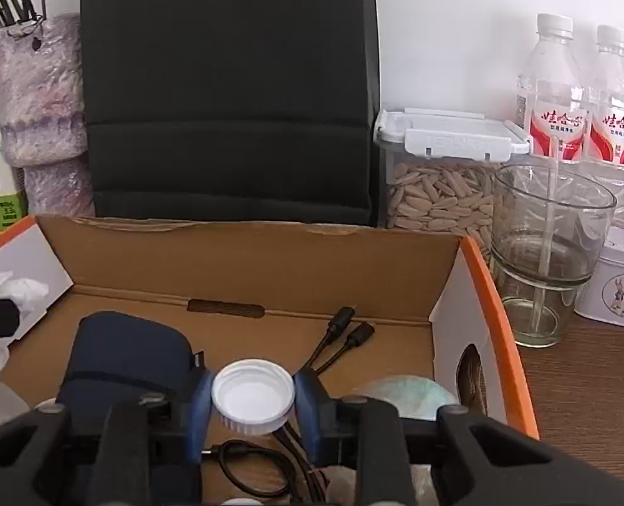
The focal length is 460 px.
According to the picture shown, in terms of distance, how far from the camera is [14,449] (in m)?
0.066

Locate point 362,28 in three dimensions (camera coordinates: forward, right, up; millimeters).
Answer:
(289, 38, 152)

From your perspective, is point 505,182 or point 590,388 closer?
point 590,388

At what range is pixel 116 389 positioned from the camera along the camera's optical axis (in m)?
0.195

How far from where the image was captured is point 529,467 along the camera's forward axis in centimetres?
6.4

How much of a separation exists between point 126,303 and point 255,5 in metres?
0.248

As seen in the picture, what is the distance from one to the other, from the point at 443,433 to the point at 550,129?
33.7cm

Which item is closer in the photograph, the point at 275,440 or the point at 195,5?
the point at 275,440

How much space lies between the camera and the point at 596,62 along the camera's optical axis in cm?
33.0

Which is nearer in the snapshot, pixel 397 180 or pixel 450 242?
pixel 450 242

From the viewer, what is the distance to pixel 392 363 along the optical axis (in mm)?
281

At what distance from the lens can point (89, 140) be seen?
38.2 cm

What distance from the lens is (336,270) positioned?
1.008 feet

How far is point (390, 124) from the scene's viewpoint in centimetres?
34.1

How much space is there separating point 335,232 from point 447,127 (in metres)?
0.127

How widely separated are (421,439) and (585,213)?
218 mm

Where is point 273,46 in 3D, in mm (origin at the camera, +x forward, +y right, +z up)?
(315, -25, 152)

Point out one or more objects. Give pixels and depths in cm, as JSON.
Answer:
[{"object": "white cap", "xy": [252, 396], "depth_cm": 11.6}]
